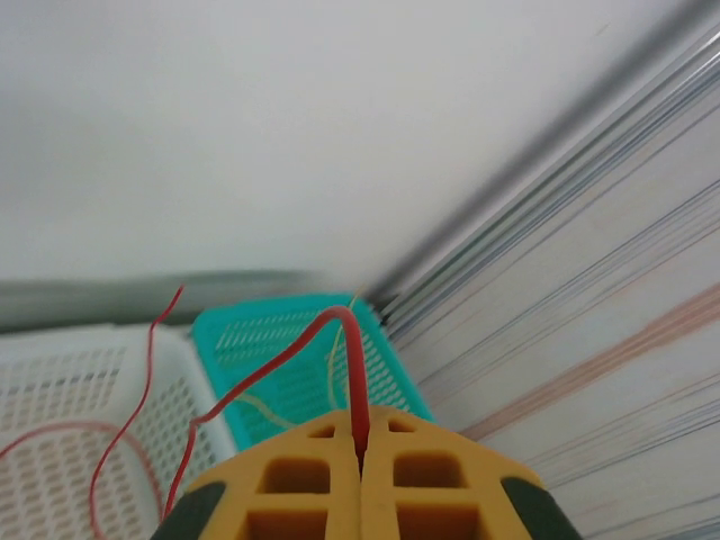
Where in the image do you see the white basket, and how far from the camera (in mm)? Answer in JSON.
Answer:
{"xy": [68, 474], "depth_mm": 366}

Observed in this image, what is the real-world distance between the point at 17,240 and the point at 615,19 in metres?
0.67

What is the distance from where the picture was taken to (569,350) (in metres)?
0.65

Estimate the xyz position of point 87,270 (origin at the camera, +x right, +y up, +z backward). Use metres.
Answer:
(-0.276, -0.003, -0.448)

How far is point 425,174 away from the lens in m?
0.60

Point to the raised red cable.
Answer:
(360, 388)

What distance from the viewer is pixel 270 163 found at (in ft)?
1.45

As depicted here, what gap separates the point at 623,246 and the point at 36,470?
2.330 ft

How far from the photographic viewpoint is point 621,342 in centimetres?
60.8

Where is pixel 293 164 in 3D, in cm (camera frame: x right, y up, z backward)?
(-6.5, 10.7, -45.9)

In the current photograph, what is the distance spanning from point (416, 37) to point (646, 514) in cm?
67.0

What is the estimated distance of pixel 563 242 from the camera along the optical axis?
0.66m

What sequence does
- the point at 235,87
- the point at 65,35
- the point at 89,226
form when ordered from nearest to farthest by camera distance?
the point at 65,35 → the point at 235,87 → the point at 89,226

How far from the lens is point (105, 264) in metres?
0.45

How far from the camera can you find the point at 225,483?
0.06 m

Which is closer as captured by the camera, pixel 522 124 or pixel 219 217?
pixel 219 217

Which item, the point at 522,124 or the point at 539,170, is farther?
the point at 539,170

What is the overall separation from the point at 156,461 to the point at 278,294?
1.110 ft

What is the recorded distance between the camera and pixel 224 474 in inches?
2.59
